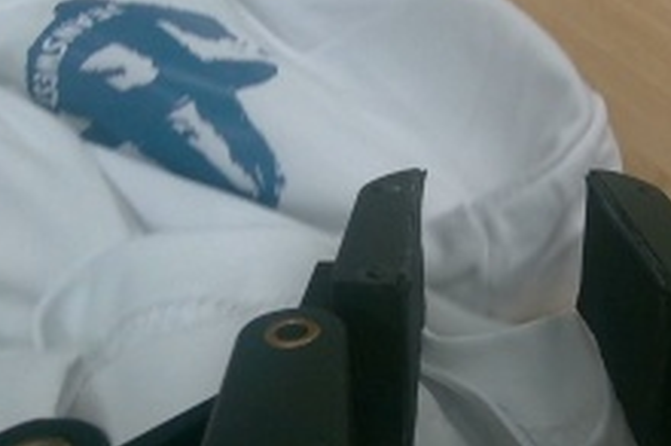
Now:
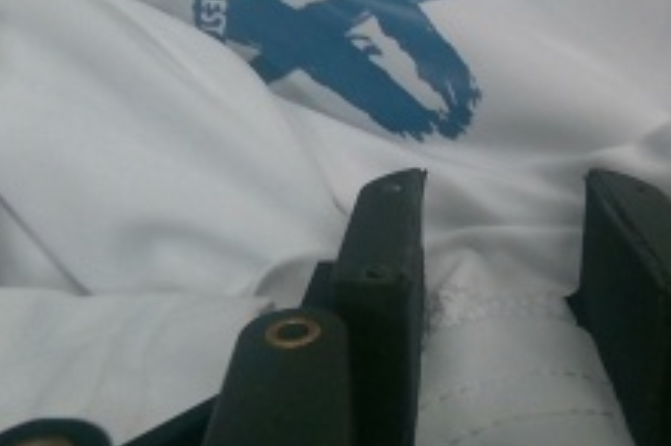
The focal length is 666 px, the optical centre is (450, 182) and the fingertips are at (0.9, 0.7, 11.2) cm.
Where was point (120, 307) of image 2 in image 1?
out of view
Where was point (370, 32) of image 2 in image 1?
[189, 116]
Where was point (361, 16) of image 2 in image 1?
[181, 101]
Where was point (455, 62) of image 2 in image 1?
[264, 149]
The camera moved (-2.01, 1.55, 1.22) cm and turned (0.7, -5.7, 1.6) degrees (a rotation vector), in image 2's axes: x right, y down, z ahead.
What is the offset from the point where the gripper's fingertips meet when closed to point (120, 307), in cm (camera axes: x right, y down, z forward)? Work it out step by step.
Same point in image 1: out of view, so can't triangulate
Estimated depth ≈ 9.9 cm
Right of the camera = (x - centre x) · depth / focal length = (120 - 450) · 9.9 / 666 = -4.9 cm
Down from the camera = (y - centre y) · depth / focal length = (307 - 182) · 9.9 / 666 = 1.9 cm
From the fingertips = (right, down, depth) - fingertips = (-4.9, 1.9, 9.9) - (0.9, 0.7, 11.2) = (-5.8, 1.2, -1.3) cm
Between the fingers? no
